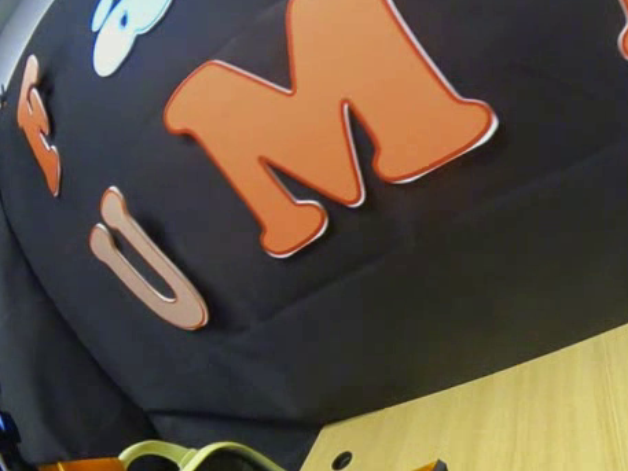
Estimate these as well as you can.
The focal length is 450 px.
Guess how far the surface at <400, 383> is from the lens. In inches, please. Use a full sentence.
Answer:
The surface at <400, 383> lies at roughly 28.3 in from the camera.
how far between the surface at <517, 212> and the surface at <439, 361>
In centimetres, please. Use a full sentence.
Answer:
Between the surface at <517, 212> and the surface at <439, 361>, the distance is 32.1 cm.
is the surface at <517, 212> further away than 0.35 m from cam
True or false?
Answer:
true
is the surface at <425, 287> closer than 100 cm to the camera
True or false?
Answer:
true
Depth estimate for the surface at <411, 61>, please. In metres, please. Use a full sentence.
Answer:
Along the camera's viewing axis, the surface at <411, 61> is 0.443 m out.
